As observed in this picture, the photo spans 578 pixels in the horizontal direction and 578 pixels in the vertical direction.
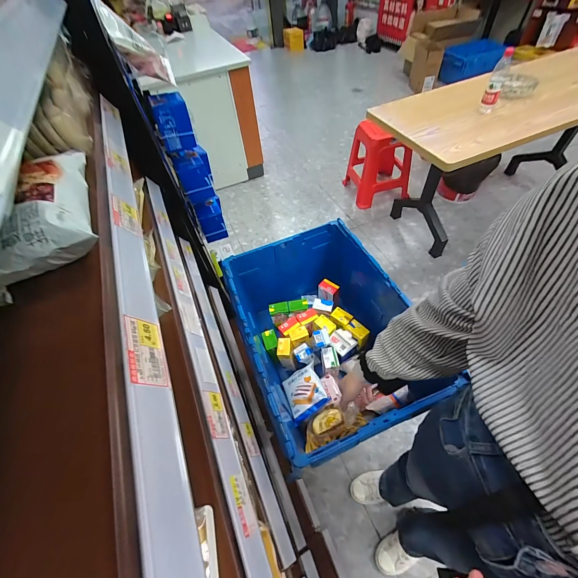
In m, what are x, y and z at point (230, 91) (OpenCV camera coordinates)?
(-0.401, -1.344, 1.927)

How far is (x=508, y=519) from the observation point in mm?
298

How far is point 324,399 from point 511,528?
1.594 ft

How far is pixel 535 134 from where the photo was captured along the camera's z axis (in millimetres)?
1144

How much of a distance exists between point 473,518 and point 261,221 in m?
1.93

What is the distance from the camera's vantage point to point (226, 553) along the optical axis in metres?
0.30

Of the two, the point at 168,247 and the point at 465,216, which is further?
the point at 465,216

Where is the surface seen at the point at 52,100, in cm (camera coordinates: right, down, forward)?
(-36.5, -29.0, 43.6)

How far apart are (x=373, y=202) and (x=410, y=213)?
286 mm

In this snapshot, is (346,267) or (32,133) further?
(346,267)

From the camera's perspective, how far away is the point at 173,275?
0.55 m

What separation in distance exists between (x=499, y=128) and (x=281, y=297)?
1.15 metres

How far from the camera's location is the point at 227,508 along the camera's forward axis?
0.32 metres

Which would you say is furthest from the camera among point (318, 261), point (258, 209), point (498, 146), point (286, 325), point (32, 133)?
point (258, 209)

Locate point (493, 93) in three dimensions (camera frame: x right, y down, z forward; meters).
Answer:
(0.863, -0.824, 1.193)

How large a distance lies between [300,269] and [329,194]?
1.30 metres

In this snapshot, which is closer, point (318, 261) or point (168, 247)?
point (168, 247)

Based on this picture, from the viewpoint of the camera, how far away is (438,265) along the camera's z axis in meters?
1.66

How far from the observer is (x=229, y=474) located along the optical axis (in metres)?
0.36

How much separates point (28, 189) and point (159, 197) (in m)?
0.47

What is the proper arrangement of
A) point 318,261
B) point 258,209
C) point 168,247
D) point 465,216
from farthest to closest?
point 258,209 → point 465,216 → point 318,261 → point 168,247

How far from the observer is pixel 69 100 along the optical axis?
46.5cm

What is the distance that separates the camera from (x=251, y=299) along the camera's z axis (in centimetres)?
100.4
